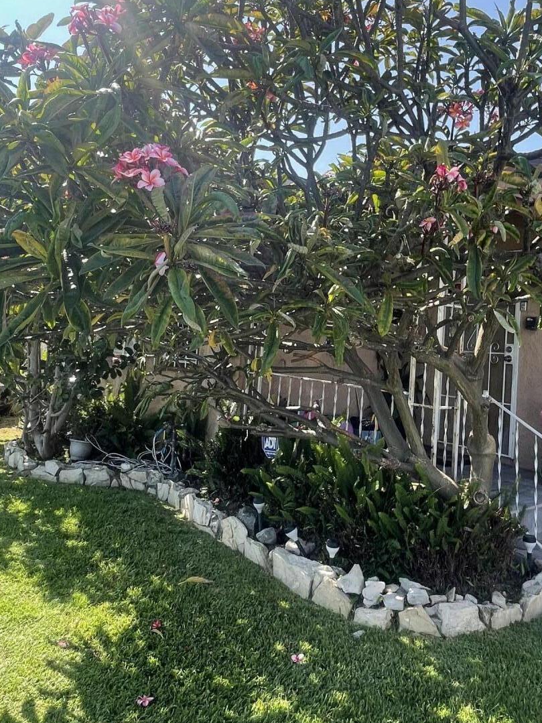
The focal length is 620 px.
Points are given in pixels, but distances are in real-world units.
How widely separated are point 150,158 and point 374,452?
3.16 metres

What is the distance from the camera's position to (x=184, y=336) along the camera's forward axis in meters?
5.35

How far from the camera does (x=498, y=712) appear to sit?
3.44 metres

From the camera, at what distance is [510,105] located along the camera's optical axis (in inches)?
143

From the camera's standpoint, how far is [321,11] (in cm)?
413

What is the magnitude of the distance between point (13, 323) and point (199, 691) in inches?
88.5

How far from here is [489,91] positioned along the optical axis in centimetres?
390

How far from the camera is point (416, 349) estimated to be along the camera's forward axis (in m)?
4.62

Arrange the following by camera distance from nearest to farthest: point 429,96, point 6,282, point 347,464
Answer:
point 6,282, point 429,96, point 347,464

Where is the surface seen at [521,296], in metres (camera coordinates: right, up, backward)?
(2.06, 0.54, -5.00)

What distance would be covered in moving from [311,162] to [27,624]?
11.8 feet

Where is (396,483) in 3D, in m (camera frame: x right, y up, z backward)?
(0.98, -0.93, -4.89)

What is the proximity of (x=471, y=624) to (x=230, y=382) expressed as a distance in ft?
9.06

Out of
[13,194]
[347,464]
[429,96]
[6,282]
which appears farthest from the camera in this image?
[347,464]

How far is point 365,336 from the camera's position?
4.59 meters

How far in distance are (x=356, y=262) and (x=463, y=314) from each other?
45.4 inches

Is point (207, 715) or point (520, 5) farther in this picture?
point (520, 5)

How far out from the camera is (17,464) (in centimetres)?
781

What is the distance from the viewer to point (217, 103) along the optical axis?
414 cm

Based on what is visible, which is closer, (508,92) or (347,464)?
(508,92)

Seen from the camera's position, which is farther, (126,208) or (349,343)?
(349,343)

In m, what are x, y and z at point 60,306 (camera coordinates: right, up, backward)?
(-0.97, 0.26, -2.90)

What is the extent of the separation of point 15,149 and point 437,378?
15.8 ft
